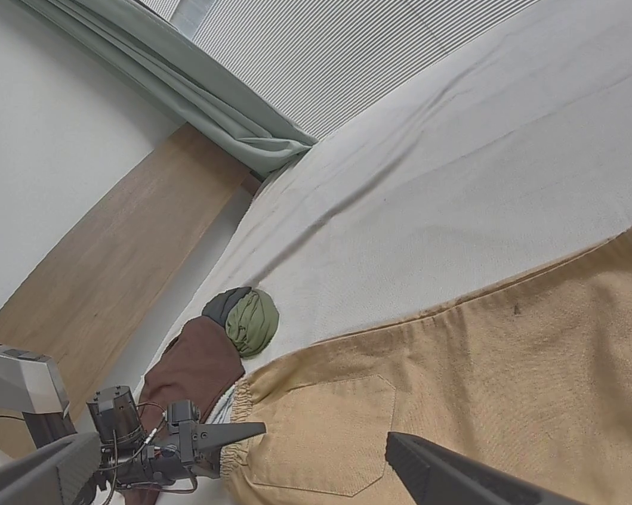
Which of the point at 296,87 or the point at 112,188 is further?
the point at 296,87

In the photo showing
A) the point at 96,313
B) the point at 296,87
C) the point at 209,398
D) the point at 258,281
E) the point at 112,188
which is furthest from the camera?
the point at 296,87

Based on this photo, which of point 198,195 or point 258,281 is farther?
point 198,195

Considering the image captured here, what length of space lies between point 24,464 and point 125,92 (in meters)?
1.590

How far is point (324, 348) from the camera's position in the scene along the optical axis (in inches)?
13.70

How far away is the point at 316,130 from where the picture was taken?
1.320 m

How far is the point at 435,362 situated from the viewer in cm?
27.6

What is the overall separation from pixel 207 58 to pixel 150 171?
1.712 ft

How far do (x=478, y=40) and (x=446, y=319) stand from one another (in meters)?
0.951

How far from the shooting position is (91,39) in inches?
39.25

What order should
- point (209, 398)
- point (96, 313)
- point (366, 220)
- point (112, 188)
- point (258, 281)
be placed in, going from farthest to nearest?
point (112, 188) > point (96, 313) > point (258, 281) > point (366, 220) > point (209, 398)

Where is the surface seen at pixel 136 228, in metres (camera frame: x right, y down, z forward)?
(-0.642, -0.098, 0.997)

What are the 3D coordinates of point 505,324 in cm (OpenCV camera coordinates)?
(16.6, 5.7, 25.1)

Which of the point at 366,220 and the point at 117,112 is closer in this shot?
the point at 366,220

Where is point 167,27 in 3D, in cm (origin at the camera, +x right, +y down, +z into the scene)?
(-54.6, -94.1, 101.6)

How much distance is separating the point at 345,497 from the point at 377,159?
66.6 centimetres

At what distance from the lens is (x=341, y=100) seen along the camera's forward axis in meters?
1.205

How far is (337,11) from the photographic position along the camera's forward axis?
975mm

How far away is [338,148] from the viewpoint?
1006 millimetres

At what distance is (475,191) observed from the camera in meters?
0.409

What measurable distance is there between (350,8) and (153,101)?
3.066ft

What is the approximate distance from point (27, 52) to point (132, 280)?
3.971ft

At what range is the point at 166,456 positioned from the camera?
0.861 feet
